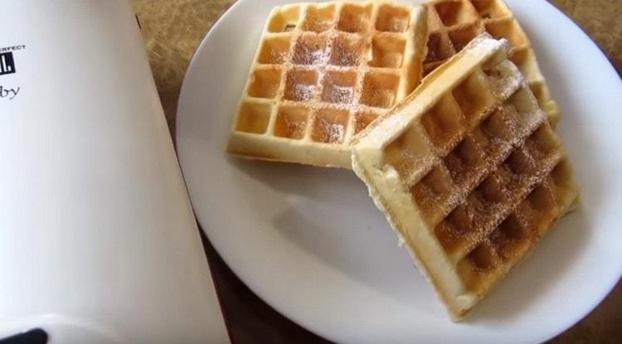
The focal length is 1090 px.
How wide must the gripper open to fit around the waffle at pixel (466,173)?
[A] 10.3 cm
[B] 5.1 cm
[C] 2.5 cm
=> A
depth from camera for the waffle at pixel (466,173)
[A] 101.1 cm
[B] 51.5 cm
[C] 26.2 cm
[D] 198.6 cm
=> B
